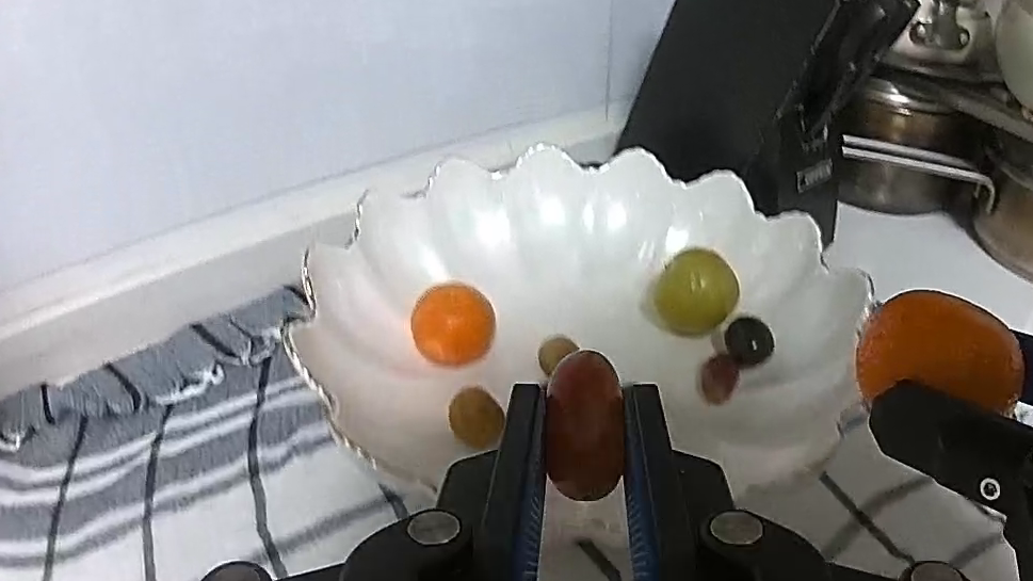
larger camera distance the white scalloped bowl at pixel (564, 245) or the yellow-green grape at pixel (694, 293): the white scalloped bowl
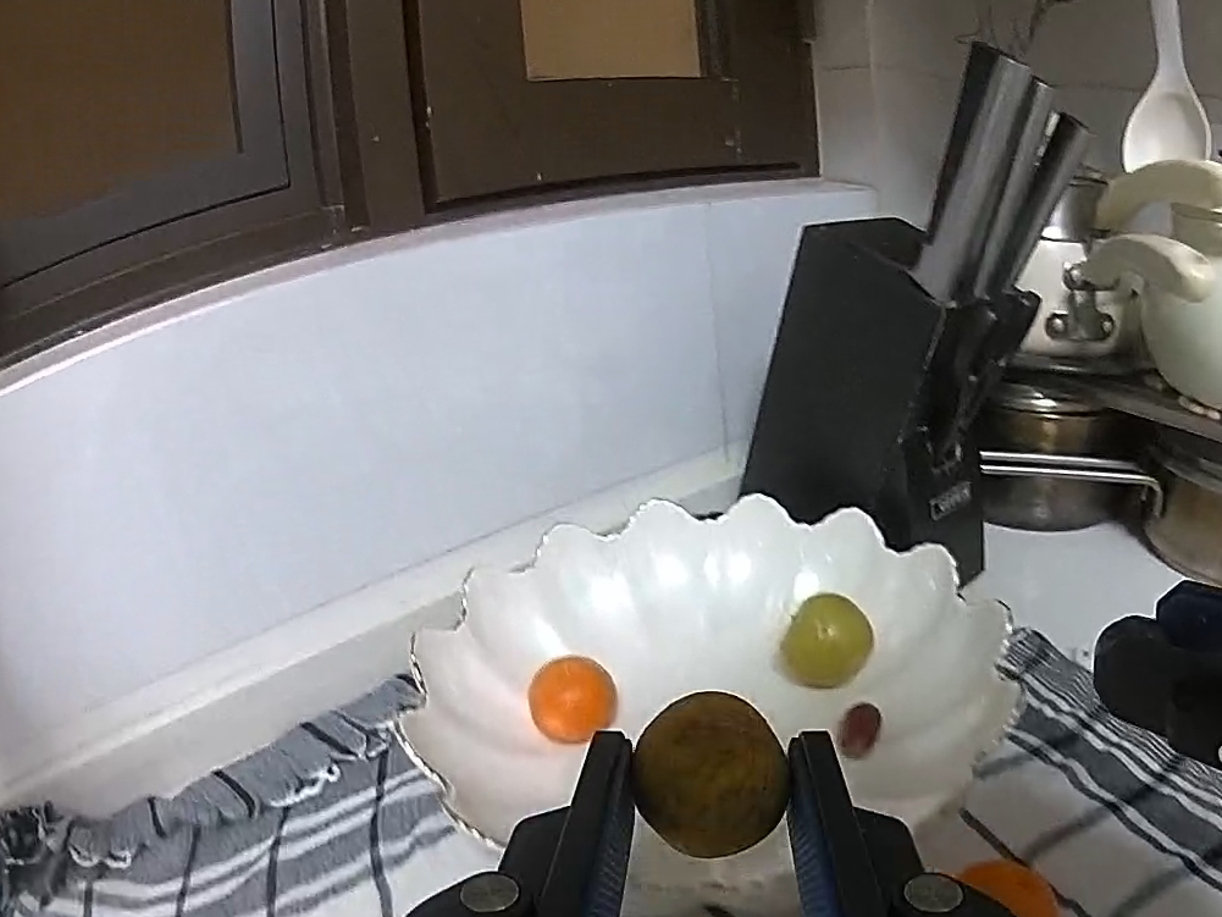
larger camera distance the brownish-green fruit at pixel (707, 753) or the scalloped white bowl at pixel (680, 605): the scalloped white bowl
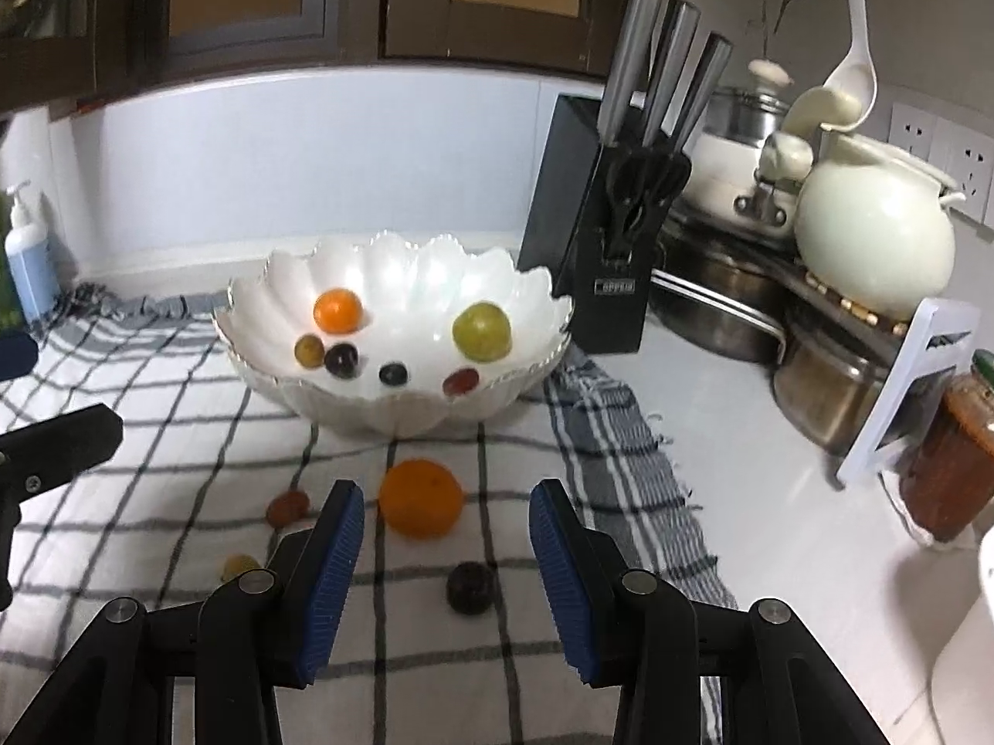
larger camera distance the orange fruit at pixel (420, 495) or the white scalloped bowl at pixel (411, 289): the white scalloped bowl
